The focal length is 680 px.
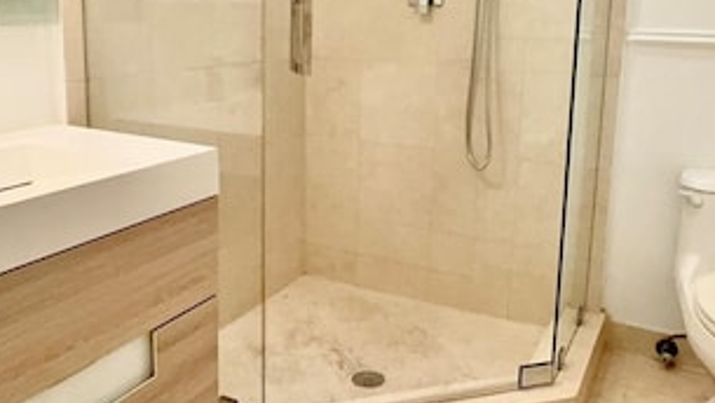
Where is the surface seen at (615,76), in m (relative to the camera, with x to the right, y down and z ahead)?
(0.79, -0.39, 2.08)

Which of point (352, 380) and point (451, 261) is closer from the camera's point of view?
point (352, 380)

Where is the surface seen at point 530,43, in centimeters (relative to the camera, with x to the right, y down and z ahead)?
(55, -51, 214)

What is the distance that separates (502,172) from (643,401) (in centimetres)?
78

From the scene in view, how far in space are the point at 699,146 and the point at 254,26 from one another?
138 centimetres

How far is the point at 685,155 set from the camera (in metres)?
2.06

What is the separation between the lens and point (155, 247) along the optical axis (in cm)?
129

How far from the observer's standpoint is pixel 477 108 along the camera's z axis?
7.46 feet

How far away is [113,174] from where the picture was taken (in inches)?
46.2

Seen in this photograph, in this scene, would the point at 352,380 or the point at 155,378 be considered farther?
the point at 352,380

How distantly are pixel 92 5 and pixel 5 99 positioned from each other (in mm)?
323

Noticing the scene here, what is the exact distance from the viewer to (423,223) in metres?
2.46

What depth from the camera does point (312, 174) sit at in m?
2.53

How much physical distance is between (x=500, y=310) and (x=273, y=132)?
979 mm

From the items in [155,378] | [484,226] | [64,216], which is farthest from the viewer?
[484,226]

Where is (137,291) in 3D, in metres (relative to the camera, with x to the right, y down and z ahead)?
(-0.40, 0.16, 1.26)

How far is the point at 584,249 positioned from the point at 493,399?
2.18ft

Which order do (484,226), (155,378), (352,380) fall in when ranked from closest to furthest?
(155,378)
(352,380)
(484,226)

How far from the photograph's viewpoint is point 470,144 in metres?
2.32

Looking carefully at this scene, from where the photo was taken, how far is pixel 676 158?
6.80 feet

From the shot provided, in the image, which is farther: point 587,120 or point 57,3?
point 587,120

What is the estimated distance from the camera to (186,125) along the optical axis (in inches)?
73.3

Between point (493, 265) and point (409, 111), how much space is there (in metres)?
0.60
